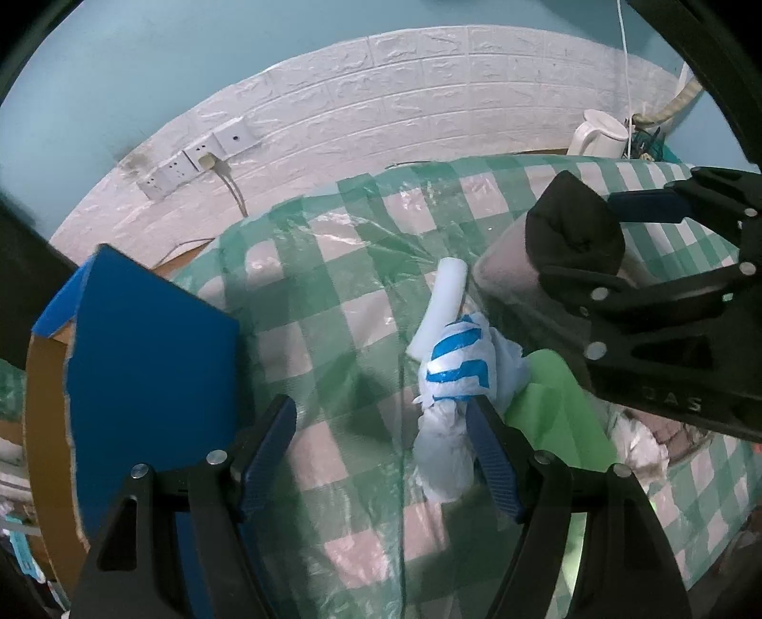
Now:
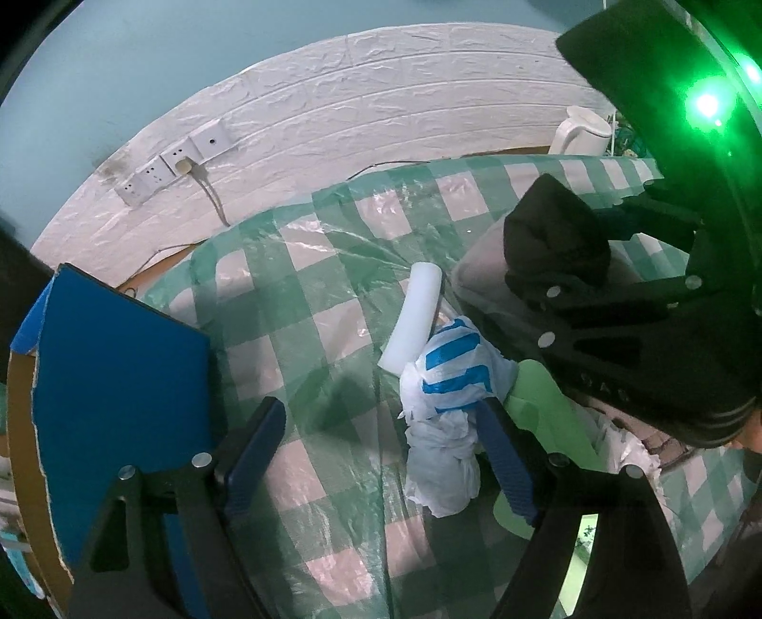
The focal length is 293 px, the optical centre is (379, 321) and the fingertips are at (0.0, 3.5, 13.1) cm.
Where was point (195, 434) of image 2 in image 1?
[224, 419]
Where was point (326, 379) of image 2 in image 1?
[353, 364]
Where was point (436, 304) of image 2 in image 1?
[461, 297]
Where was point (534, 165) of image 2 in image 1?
[551, 167]
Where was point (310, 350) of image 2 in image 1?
[338, 337]
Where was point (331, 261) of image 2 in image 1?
[359, 253]
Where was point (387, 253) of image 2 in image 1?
[413, 247]
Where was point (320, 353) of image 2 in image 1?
[347, 339]
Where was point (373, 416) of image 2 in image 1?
[397, 400]
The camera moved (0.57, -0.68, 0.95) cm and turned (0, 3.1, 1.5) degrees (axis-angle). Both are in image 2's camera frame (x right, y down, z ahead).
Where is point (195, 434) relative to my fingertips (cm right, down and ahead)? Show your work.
Same point in image 1: (224, 419)
Lens distortion: too large to triangulate
Depth by eye ≈ 13.1 cm
Right of the camera ≈ -10.3 cm
Down from the camera ≈ 6.3 cm
Offset = (right, down, depth) - fingertips = (-10.3, 6.3, 13.1) - (0.0, 3.5, 13.1) = (-10.3, 2.8, 0.0) cm
Would closing now pinch that exact spot? no
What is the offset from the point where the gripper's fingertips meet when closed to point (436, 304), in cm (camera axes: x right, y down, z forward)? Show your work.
Same point in image 1: (461, 297)
Lens distortion: small
Corrected for the turn = (461, 297) rotated by (0, -3.1, -1.5) degrees = (444, 295)
Disparity in y = 295 - 304 = -9 px, too small to triangulate
Depth by eye ≈ 17.1 cm
Right of the camera = (x - centre x) · depth / focal length = (436 - 379) · 17.1 / 293 = 3.3 cm
Down from the camera = (y - centre y) · depth / focal length = (304 - 321) · 17.1 / 293 = -1.0 cm
Offset = (right, down, depth) - fingertips = (3.3, -1.0, 17.1) - (0.0, 3.5, 13.1) = (3.3, -4.5, 4.0) cm
Would closing now pinch that exact spot? no
